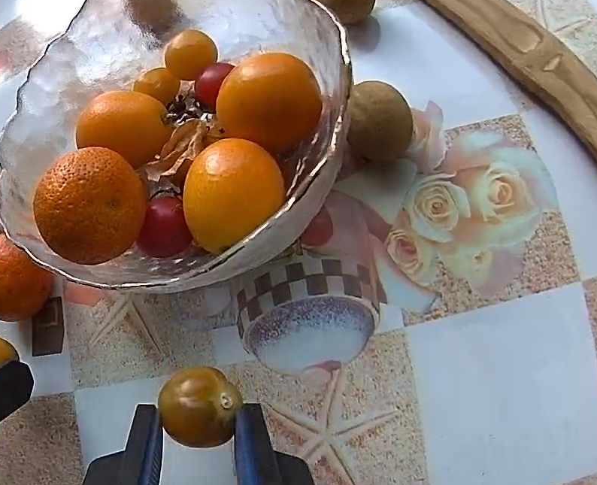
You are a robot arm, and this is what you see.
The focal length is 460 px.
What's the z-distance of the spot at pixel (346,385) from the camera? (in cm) 14.6
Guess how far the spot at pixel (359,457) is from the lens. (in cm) 13.8
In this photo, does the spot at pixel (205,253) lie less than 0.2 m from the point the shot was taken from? yep
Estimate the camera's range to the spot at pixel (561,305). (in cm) 13.6
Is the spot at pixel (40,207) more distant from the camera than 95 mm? yep
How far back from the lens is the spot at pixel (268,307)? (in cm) 15.8
